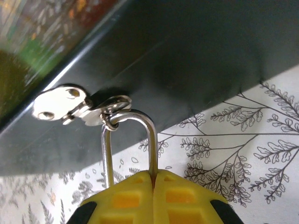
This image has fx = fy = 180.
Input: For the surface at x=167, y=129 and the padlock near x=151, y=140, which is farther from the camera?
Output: the surface at x=167, y=129
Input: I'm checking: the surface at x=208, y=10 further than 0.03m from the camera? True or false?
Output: true
